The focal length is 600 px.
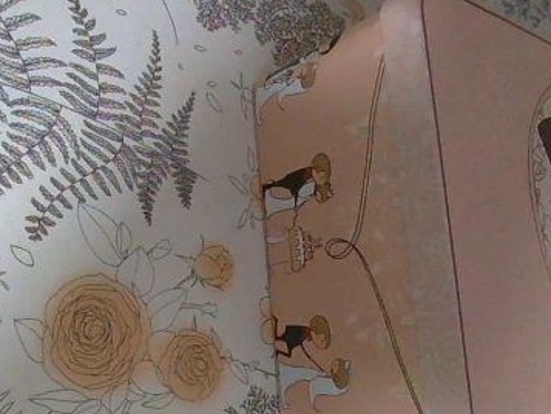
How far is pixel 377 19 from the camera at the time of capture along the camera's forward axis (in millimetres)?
226

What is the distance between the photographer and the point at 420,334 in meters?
0.20

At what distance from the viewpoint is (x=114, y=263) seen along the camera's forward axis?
20.7 cm

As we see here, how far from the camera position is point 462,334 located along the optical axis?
0.624 feet

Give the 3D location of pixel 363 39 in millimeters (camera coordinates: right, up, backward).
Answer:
(31, 60, -228)

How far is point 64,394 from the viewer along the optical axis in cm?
18.4

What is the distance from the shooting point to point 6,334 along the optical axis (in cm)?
17.5

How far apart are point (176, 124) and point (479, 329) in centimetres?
13.3

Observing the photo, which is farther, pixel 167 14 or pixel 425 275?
pixel 167 14

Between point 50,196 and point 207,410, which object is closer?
point 50,196

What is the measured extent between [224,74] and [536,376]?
0.17m

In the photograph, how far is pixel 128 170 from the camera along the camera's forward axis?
0.22 metres

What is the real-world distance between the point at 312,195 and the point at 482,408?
97 millimetres

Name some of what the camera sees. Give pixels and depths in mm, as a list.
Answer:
- pink box (471,235): 205 mm

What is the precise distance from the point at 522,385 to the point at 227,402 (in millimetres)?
104

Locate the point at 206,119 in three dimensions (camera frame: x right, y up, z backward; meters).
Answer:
(-0.029, 0.036, -0.250)

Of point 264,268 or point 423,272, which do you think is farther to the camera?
point 264,268

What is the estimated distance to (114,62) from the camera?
0.23 m
